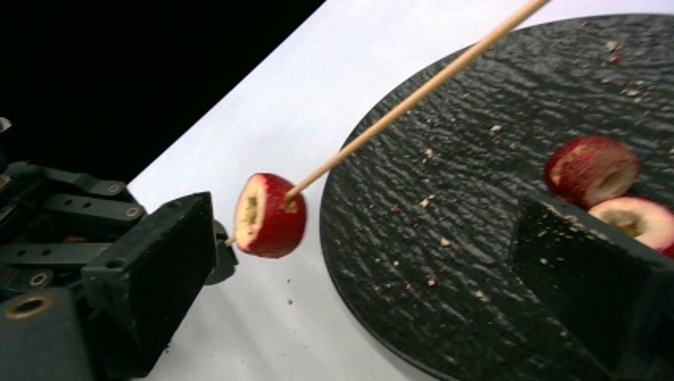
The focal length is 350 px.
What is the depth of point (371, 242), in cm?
18.1
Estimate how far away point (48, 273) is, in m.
0.134
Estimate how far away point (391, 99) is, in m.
0.238
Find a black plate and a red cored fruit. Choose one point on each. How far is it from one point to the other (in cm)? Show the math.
Black plate: pixel (553, 88), depth ≈ 18.6 cm
Red cored fruit: pixel (590, 172), depth ≈ 12.6 cm
Difference in the image plane ≈ 5.5 cm
Depth difference = 18.6 - 12.6 = 6.0 cm
Straight-line distance = √(difference in the image plane² + depth difference²) = √(5.5² + 6.0²) = 8.1 cm
